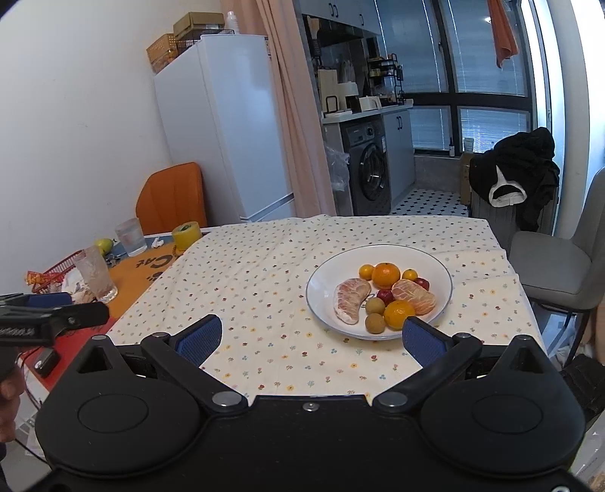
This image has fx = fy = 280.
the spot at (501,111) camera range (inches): 76.7
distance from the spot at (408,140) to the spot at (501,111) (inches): 40.2
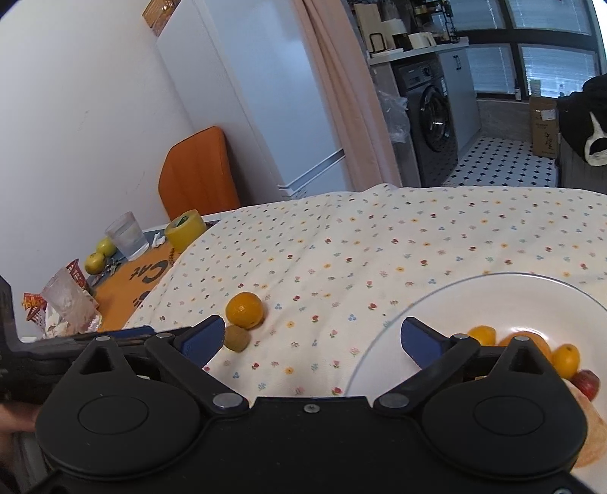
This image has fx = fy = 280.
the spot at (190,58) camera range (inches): 32.6
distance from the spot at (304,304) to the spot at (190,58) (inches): 41.9
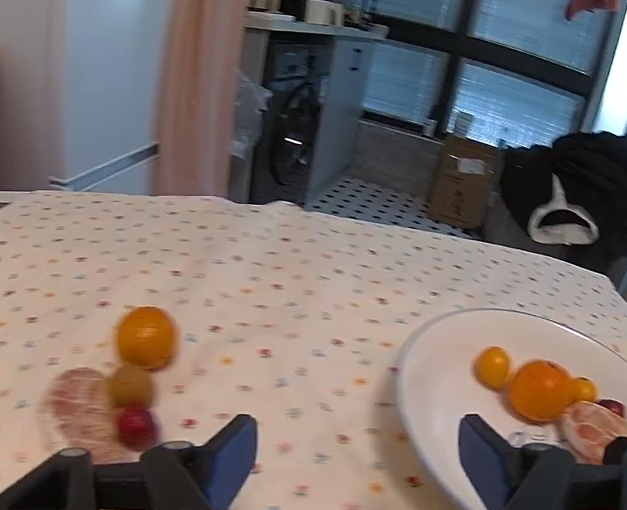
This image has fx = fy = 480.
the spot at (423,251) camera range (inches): 19.0
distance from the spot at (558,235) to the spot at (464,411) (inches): 38.7
